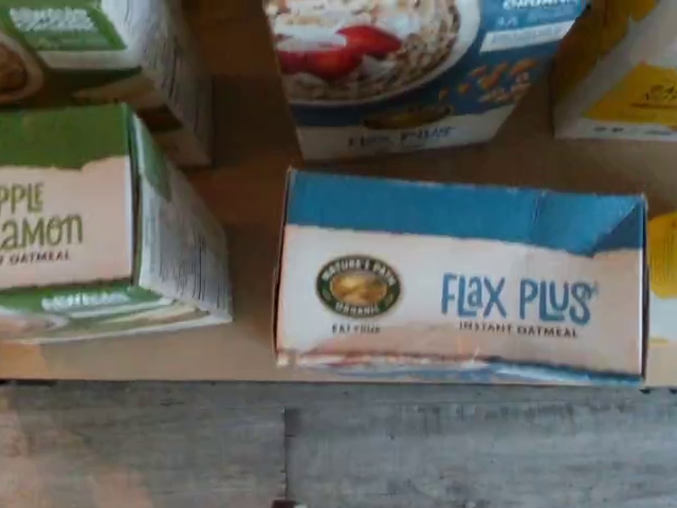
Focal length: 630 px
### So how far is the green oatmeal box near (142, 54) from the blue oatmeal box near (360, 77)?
About 9.5 cm

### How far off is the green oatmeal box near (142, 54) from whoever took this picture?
About 27.2 cm

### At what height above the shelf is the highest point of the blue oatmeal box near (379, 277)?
About 20.3 cm

